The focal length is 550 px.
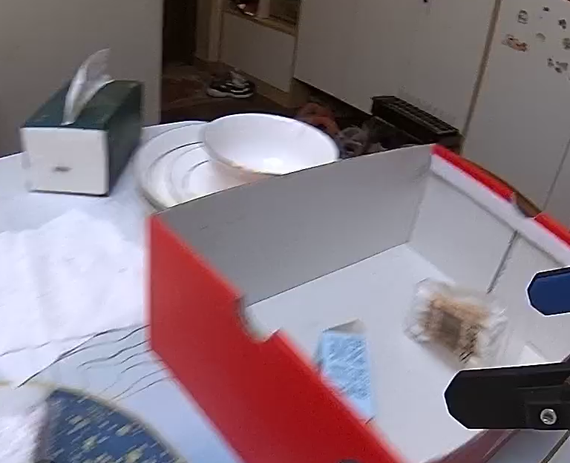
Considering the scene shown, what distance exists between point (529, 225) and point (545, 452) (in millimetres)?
174

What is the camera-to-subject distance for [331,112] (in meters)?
2.692

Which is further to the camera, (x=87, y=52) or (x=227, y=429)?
(x=87, y=52)

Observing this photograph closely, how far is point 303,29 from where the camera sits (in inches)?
102.06

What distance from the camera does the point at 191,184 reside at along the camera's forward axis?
0.493 m

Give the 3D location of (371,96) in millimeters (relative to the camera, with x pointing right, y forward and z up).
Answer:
(389, 2396, 603)

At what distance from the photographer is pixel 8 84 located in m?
1.119

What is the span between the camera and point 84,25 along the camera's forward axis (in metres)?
1.176

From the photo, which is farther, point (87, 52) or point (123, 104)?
point (87, 52)

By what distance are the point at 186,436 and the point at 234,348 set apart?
0.271 feet

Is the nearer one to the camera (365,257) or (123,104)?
(365,257)

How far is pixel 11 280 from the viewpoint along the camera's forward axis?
0.401m

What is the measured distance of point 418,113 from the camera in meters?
2.143

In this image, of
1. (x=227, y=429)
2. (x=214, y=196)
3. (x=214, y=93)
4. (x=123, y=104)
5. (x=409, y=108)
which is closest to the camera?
(x=227, y=429)

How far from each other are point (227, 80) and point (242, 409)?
2.772 meters

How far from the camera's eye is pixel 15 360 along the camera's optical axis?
0.340 meters

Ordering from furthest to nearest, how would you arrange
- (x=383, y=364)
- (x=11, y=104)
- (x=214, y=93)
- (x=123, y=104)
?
1. (x=214, y=93)
2. (x=11, y=104)
3. (x=123, y=104)
4. (x=383, y=364)

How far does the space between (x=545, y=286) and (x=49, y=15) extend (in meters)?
1.203

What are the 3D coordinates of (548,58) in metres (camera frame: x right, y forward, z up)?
(0.924, 1.727, 0.633)

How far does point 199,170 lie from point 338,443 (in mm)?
339

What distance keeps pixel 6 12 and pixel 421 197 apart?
0.991 metres

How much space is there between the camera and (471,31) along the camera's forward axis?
1932 millimetres

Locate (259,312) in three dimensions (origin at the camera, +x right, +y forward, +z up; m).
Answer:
(-0.019, 0.418, -0.061)
